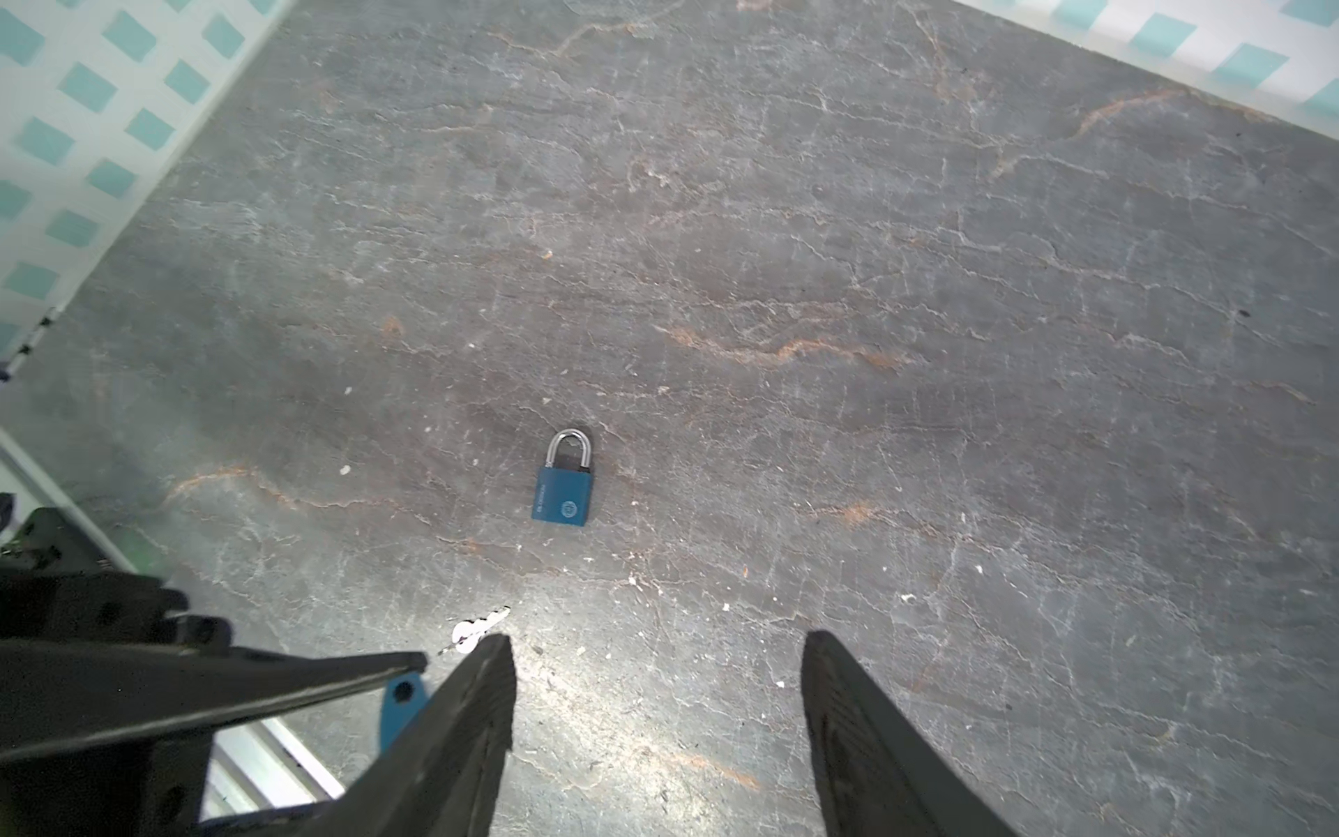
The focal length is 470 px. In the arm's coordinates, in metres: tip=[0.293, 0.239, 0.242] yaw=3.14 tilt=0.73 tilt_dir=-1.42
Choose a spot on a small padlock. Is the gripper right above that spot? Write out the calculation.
Small padlock: at (565, 486)
Where the gripper would land: (698, 573)
Offset right in the picture ~ -0.090 m
Offset up in the picture ~ 0.055 m
Picture right, in the arm's axes = (cos(yaw), sin(yaw)) = (cos(3.14), sin(3.14)) = (-1.000, 0.002)
Picture up, in the arm's axes = (-sin(yaw), cos(yaw)) = (-0.002, -1.000)
Move = offset right * picture right + offset up * picture up = -0.090 * (-1.000, 0.002) + 0.055 * (-0.002, -1.000) = (0.090, -0.055) m
Target = tip + move = (0.293, 0.239) + (0.090, -0.055) = (0.383, 0.184) m
Length of the move = sqrt(0.090**2 + (-0.055)**2) = 0.105 m
Lined up (within 0.02 m)? 0.105 >= 0.02, so no
